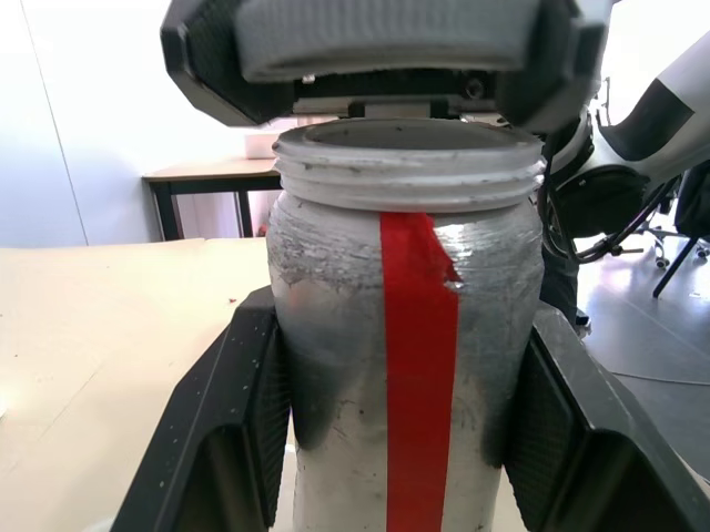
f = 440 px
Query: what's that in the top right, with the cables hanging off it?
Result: It looks like a white and black robot arm.
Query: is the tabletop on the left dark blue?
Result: No, it's pale beige.
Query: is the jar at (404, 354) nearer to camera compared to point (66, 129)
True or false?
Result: True.
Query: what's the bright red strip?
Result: A piece of red tape.
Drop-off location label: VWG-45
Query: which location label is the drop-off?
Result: The drop-off location label is VWG-45.
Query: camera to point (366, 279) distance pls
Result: 59 mm.
